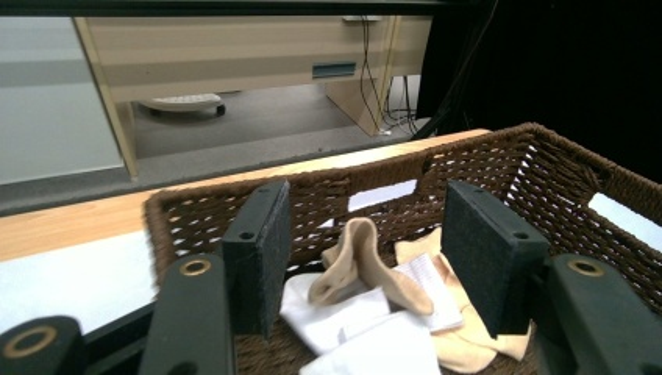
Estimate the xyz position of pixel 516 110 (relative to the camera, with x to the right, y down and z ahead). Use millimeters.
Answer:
(779, -328, 1424)

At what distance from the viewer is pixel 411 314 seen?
25.9 cm

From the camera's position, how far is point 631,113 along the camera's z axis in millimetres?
1063

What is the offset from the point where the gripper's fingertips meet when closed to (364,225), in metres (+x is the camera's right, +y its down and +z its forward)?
(0.016, 0.022, 0.149)

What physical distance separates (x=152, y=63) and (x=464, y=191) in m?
1.378

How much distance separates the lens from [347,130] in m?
1.872

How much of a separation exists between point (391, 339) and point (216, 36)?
1.289 metres

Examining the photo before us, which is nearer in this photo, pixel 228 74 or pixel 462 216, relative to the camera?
pixel 462 216

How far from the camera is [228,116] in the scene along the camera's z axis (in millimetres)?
1895

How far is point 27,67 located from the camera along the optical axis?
1.042m

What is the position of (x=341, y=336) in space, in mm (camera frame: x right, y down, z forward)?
(7, 109, 249)

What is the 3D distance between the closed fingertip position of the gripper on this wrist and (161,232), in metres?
0.134

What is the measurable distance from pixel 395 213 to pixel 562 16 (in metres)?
1.321

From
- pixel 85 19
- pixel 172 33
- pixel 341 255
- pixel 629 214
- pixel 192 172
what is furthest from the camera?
pixel 192 172

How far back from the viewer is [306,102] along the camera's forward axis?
2.119 meters

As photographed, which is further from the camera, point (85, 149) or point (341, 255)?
point (85, 149)

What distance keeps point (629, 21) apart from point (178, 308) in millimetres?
1452

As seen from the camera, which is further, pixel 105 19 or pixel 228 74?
pixel 228 74

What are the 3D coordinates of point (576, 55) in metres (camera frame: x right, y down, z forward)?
(0.862, -0.465, 1.181)

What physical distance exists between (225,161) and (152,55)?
51.6 centimetres

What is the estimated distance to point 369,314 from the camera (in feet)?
0.850

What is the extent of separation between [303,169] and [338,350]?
0.991ft

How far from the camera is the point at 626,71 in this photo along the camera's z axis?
1.057 meters

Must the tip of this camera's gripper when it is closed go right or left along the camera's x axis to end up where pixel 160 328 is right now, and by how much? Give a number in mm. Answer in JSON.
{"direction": "left", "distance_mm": 36}

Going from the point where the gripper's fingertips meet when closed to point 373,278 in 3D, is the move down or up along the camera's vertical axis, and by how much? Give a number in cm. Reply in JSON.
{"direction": "down", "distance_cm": 6.6}

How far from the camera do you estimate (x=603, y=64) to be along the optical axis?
3.653 ft

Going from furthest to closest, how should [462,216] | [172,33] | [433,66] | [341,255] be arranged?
[433,66] > [172,33] > [341,255] > [462,216]
